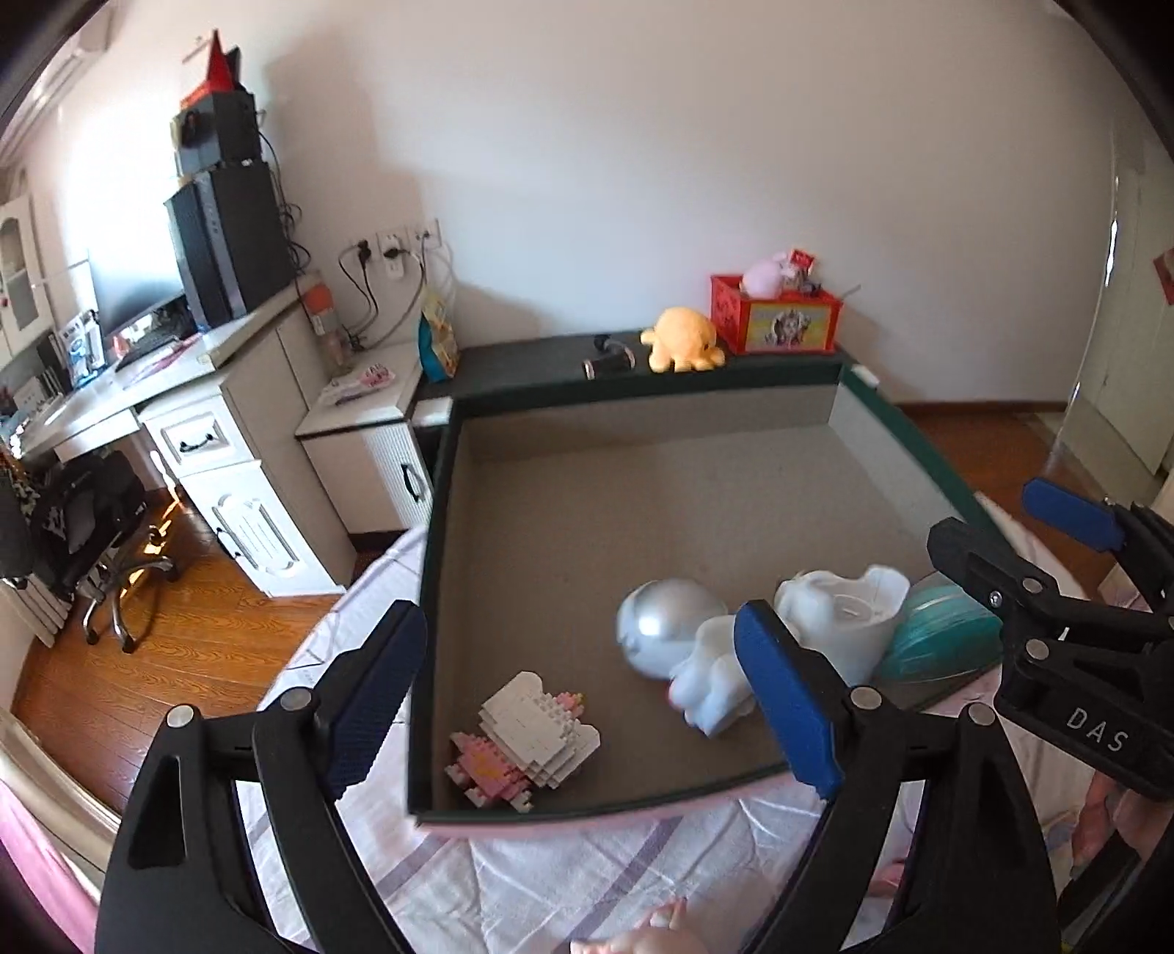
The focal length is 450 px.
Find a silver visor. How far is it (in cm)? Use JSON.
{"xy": [683, 646], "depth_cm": 15.9}
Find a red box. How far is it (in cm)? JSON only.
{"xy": [779, 316], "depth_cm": 103.7}
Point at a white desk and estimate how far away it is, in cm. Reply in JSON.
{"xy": [221, 410], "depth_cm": 67.7}
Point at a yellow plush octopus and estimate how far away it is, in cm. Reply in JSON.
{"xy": [683, 341], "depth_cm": 97.4}
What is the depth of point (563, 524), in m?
0.26
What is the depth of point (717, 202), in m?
1.02
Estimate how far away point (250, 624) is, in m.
1.01
